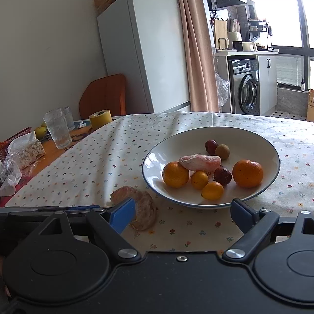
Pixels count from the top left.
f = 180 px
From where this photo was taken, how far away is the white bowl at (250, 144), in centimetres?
Looks like 30.6cm.
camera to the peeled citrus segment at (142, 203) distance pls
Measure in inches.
Somewhere near 9.1in.
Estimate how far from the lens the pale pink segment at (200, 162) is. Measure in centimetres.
About 25.7cm from the camera.
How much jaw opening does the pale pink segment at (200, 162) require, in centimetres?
Something like 2.3cm.
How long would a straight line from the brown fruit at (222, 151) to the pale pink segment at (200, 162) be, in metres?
It's about 0.069m.
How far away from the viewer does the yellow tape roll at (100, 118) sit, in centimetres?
Maybe 58.0cm.
